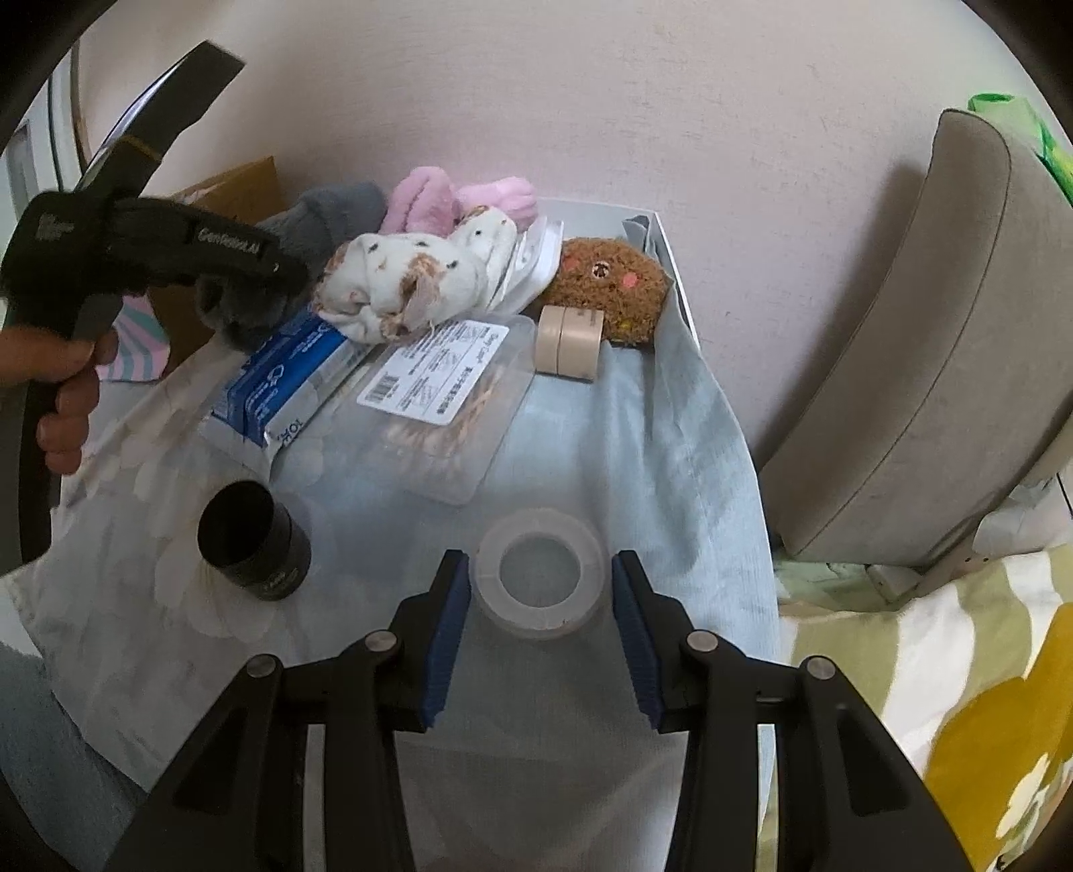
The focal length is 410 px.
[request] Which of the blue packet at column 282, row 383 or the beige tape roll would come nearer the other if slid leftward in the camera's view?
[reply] the beige tape roll
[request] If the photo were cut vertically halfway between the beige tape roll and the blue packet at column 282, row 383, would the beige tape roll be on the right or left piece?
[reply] right
